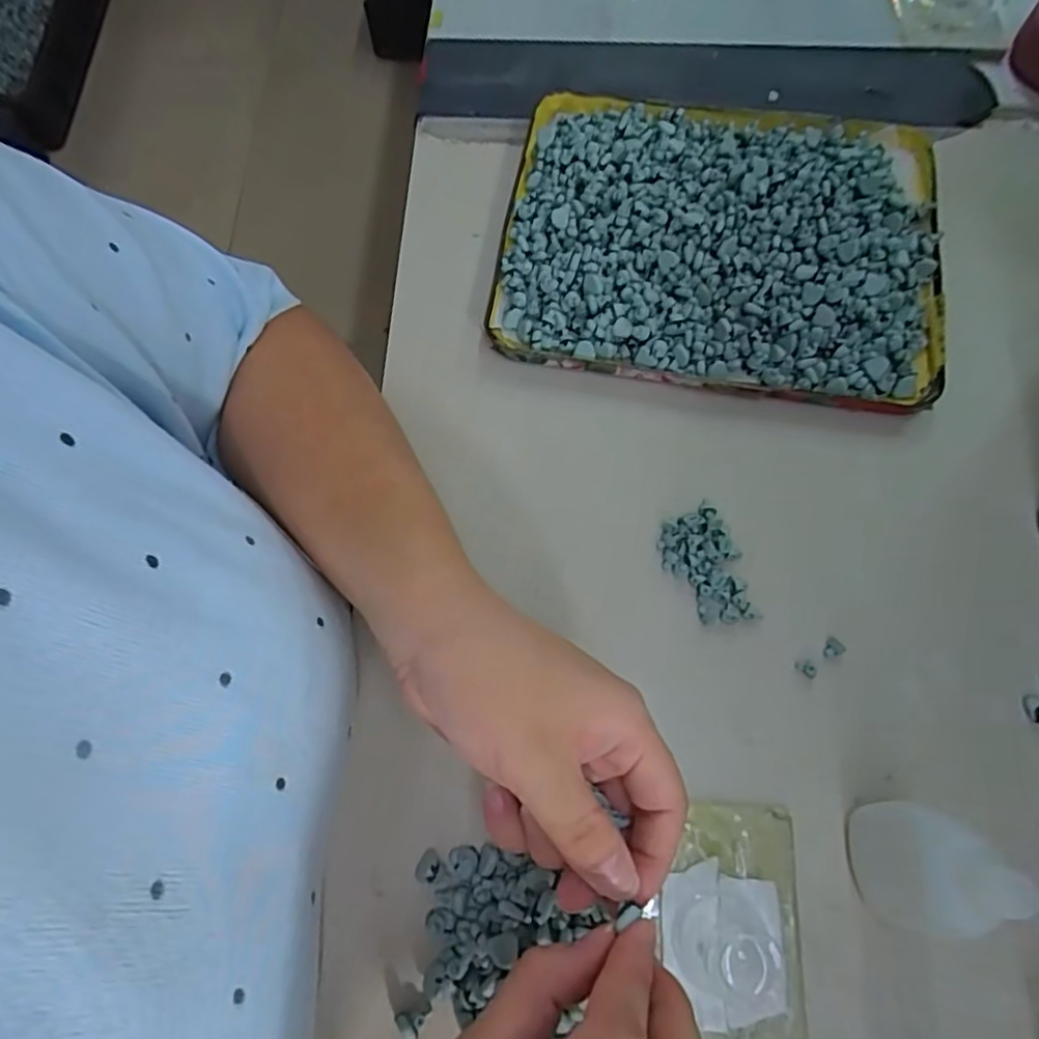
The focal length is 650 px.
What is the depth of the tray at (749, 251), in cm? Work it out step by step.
Edges: (504, 220), (942, 277)
Physical size ≈ 25.7 cm
Apparent size = √((942 − 504)² + (277 − 220)²) = 442 px
Distance from the camera = focal length × physical size ÷ apparent size = 650 × 25.7 ÷ 442 = 37.8 cm
